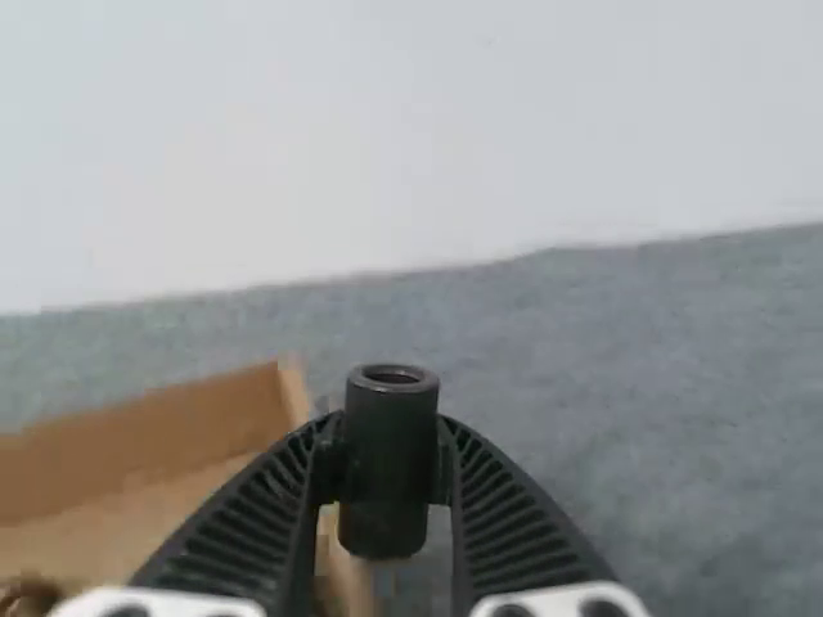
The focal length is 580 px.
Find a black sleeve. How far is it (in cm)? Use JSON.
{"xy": [387, 455], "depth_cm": 11.2}
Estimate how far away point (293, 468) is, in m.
0.103
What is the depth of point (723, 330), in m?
0.257
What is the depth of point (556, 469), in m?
0.204
